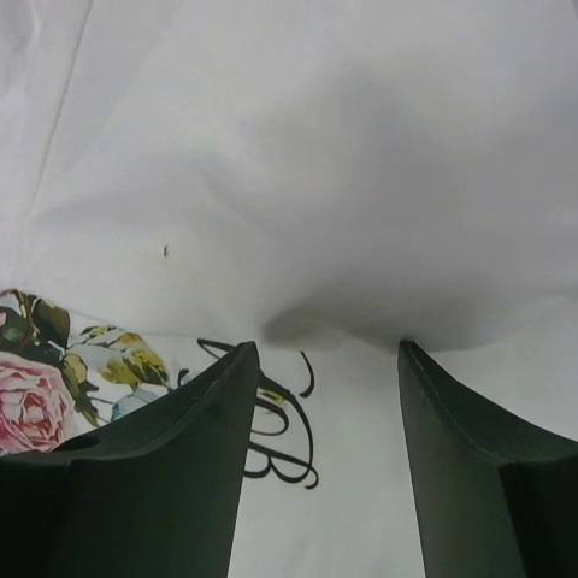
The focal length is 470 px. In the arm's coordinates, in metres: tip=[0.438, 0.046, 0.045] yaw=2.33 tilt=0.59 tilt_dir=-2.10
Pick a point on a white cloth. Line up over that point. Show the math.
White cloth: at (375, 171)
Where the gripper would land: (342, 322)
Gap right in the image ≈ 0.012 m
Gap up in the image ≈ 0.053 m
Image right, in the arm's axes = (cos(yaw), sin(yaw)) = (cos(2.33), sin(2.33)) = (-0.688, 0.725)
Image up, in the arm's axes = (-sin(yaw), cos(yaw)) = (-0.725, -0.688)
Move = gap right × image right + gap up × image up = 0.012 × (-0.688, 0.725) + 0.053 × (-0.725, -0.688) = (-0.047, -0.028) m
Target = tip + move = (0.438, 0.046) + (-0.047, -0.028) = (0.391, 0.018) m
Length of the move = √((-0.047)² + (-0.028)²) = 0.055 m
Lined up to begin with (within 0.02 m)? 0.055 ≥ 0.02, so no
